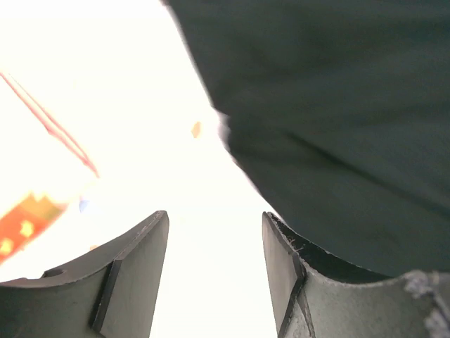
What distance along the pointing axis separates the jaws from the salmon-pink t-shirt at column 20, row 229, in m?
approx. 0.019 meters
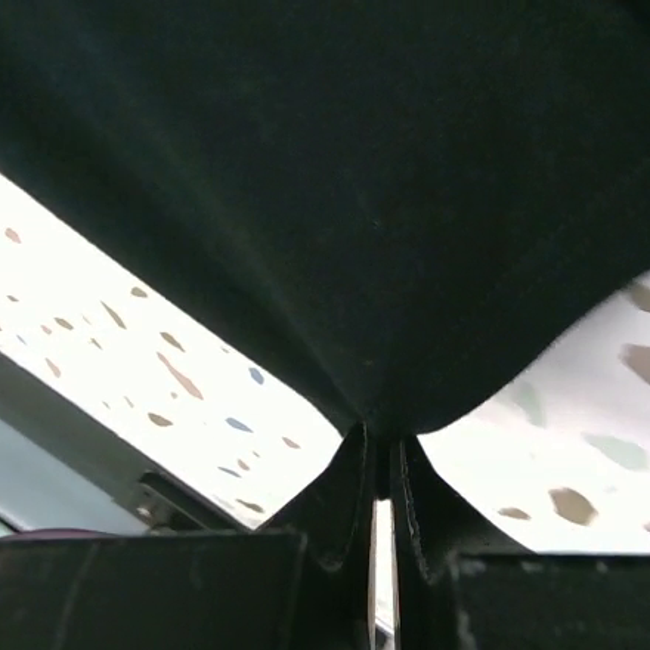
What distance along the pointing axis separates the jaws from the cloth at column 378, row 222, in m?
approx. 0.040 meters
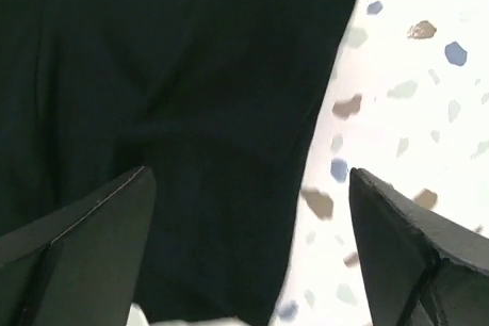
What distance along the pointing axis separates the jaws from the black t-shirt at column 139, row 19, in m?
approx. 0.124 meters
